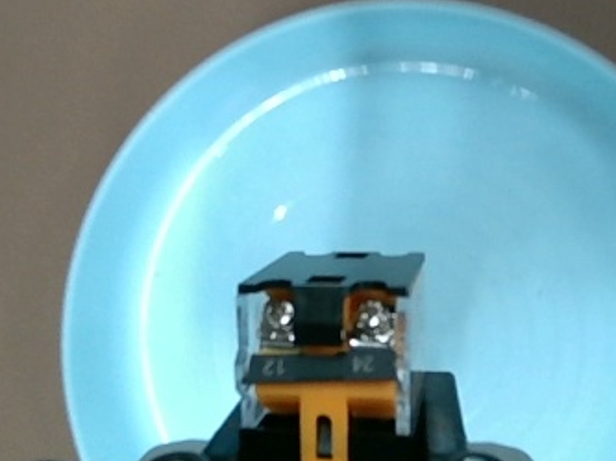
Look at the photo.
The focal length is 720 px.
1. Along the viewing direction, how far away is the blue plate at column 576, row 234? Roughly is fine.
0.19 metres.
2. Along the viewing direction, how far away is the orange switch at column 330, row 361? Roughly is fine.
0.12 metres.
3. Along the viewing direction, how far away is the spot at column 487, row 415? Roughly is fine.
0.20 metres.
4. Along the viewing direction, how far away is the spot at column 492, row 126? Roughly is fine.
0.19 metres.
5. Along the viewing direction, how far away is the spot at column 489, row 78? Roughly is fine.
0.19 metres.
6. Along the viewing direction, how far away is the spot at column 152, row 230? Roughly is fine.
0.21 metres.
